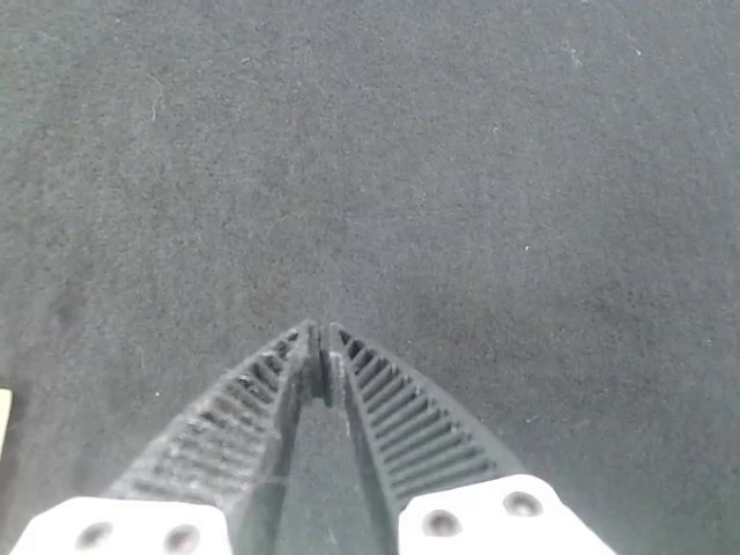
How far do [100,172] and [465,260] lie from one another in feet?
0.43

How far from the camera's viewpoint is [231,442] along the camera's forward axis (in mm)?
92

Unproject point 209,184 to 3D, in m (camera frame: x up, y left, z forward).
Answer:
(0.030, 0.055, 0.187)

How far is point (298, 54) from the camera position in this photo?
0.670ft

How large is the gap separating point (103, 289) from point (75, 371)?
0.03 meters

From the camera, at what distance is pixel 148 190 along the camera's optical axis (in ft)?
0.61

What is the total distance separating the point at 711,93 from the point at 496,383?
151 millimetres

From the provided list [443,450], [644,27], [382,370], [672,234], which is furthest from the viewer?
[644,27]

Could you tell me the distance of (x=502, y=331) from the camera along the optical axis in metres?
0.18

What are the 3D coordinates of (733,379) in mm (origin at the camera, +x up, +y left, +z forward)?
(-38, -127, 180)

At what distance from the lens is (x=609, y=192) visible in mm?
197

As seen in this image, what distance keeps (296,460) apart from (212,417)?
0.07 metres

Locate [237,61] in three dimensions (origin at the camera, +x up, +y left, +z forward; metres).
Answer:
(0.079, 0.048, 0.202)

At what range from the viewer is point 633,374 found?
178 mm

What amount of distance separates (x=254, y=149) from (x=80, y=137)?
0.06 m

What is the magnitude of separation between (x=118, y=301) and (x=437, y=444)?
126mm

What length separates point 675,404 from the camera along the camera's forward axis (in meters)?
0.18

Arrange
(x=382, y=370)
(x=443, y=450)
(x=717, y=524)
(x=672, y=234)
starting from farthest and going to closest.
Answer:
(x=672, y=234) > (x=717, y=524) > (x=382, y=370) > (x=443, y=450)

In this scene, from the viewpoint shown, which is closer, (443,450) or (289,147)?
(443,450)

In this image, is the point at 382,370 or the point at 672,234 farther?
the point at 672,234

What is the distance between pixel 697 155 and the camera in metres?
0.20

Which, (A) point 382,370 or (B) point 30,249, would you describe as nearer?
(A) point 382,370

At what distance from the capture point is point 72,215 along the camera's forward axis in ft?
0.59
